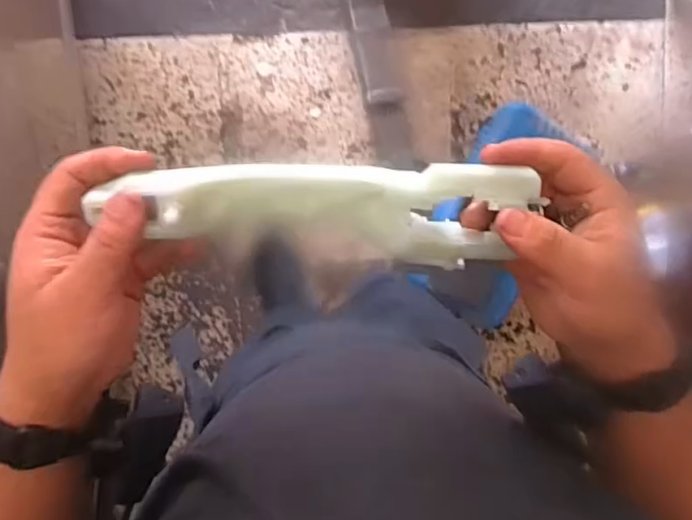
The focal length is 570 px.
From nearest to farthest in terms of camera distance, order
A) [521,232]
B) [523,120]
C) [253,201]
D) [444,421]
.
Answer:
1. [521,232]
2. [253,201]
3. [444,421]
4. [523,120]

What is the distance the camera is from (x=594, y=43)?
4.938 feet

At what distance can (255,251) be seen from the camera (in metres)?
1.507

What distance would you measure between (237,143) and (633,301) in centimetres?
127.2

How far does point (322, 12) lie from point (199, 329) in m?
0.867

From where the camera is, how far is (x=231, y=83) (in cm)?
143.5

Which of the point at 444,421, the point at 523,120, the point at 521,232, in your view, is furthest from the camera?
the point at 523,120

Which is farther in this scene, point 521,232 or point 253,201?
point 253,201

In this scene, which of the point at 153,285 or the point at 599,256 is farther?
the point at 153,285

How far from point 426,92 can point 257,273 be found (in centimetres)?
64.4

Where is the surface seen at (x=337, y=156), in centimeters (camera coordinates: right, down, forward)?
(-2.2, -27.1, 148.5)

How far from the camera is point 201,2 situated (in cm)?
140.8

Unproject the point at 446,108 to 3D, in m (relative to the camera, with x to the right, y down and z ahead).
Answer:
(0.263, -0.397, 1.487)

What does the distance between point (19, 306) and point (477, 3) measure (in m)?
1.420

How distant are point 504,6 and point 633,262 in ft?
4.418

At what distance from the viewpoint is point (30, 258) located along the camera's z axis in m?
0.297

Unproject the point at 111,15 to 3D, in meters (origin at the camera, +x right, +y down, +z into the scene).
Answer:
(-0.571, -0.594, 1.383)

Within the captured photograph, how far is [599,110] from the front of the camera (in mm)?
1530

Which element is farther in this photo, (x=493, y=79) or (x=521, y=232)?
(x=493, y=79)

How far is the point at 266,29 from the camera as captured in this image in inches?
55.97

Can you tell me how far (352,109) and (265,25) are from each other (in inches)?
11.78

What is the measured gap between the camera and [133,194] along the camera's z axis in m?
0.302

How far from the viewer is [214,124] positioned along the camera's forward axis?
145.2 cm
